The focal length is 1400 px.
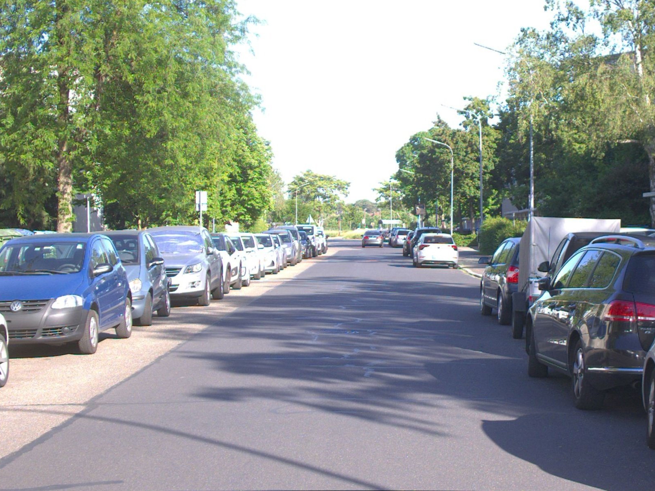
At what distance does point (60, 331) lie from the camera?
1752 cm

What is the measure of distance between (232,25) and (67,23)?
7.51 meters

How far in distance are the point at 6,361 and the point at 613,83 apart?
4209 centimetres

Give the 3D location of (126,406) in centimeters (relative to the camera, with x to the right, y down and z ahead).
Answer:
(-177, 141, 1237)

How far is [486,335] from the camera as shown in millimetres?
20185

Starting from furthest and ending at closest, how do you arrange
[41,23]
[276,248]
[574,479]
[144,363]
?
[41,23], [276,248], [144,363], [574,479]

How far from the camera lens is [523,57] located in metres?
54.6

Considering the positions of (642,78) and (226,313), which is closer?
(226,313)

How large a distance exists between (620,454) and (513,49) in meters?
48.5

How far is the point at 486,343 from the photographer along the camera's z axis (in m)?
18.8

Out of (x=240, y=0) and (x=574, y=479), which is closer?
(x=574, y=479)

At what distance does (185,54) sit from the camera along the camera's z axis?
169ft

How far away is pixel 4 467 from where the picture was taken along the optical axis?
30.6ft

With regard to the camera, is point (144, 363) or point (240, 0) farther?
point (240, 0)

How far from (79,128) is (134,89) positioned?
13.0 ft

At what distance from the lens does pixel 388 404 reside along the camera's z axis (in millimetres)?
12107

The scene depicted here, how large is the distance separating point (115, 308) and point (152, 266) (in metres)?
4.52

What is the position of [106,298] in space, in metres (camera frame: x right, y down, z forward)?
(-2.84, 0.67, 18.04)

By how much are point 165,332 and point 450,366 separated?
6.77 metres

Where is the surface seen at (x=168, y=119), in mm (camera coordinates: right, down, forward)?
(-5997, -4724, 53041)

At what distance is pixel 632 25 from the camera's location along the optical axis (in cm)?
5748

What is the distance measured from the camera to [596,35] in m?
58.5

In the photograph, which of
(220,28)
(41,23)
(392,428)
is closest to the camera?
(392,428)
